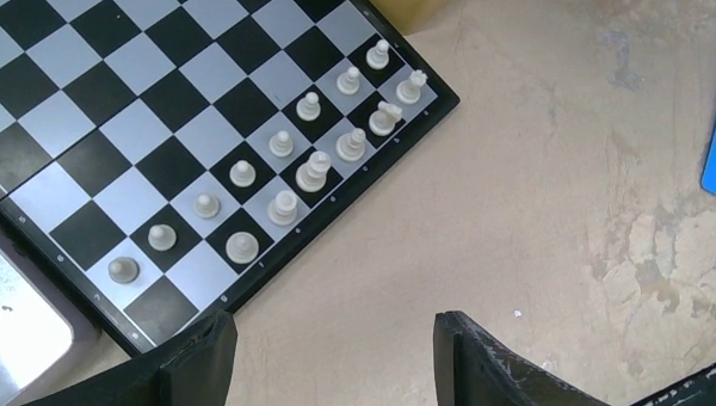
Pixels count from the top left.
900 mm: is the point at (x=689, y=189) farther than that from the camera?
nope
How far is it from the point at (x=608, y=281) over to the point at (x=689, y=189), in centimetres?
around 11.9 cm
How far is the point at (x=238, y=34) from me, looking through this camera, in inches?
around 14.0 in
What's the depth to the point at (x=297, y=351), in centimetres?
around 33.5 cm
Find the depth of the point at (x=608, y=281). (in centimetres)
around 39.6 cm
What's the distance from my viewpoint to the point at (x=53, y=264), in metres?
around 0.301 m
